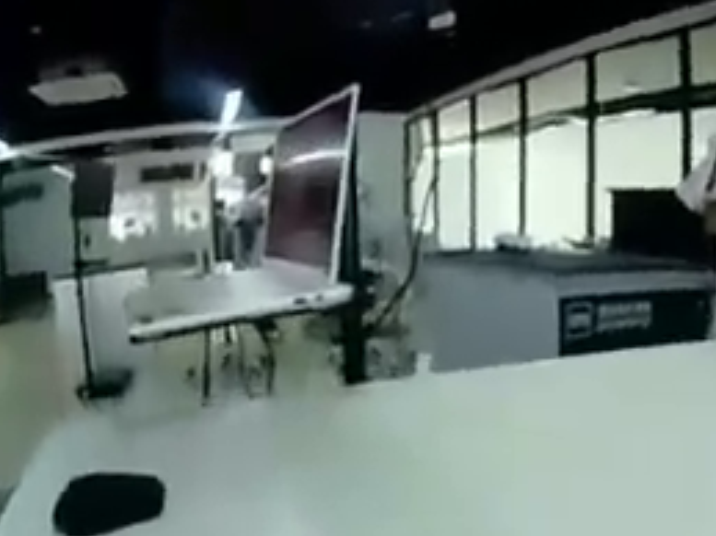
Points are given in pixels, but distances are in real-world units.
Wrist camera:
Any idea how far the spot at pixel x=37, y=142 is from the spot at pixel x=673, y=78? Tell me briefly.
Looks like 542 cm.
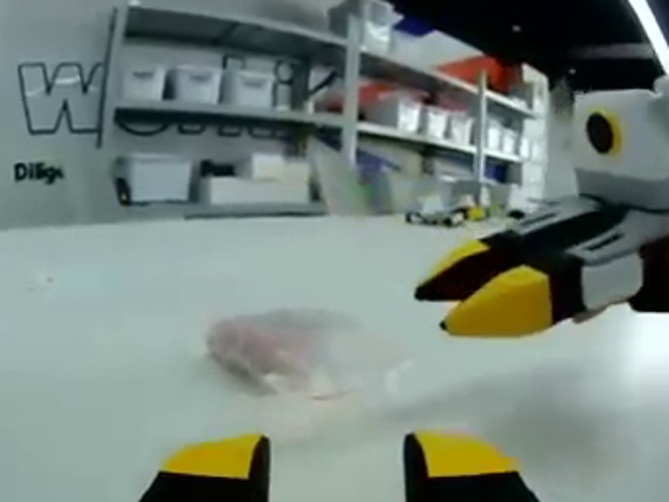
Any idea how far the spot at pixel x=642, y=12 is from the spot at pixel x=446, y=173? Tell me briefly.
Looks like 254 cm.
